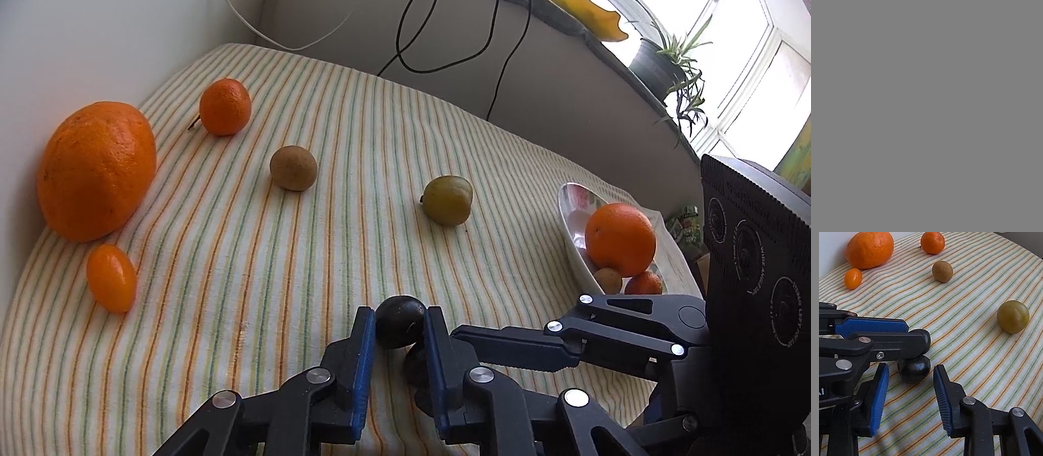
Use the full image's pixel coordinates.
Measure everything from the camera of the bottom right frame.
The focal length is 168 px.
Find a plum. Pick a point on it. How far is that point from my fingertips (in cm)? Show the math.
Where the fingertips would meet: at (910, 372), depth ≈ 12.9 cm
Plum: at (914, 369), depth ≈ 11.6 cm
Forward = object depth - fingertip depth = 11.6 - 12.9 = -1.3 cm
Right of the fingertips ≈ 0.3 cm
Down from the fingertips ≈ -0.6 cm
Straight-line distance = √(forward² + right² + down²) = √((-1.3)² + 0.3² + (-0.6)²) = 1.5 cm
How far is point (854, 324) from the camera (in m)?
0.12
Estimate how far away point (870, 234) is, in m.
0.20
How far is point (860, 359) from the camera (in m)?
0.08
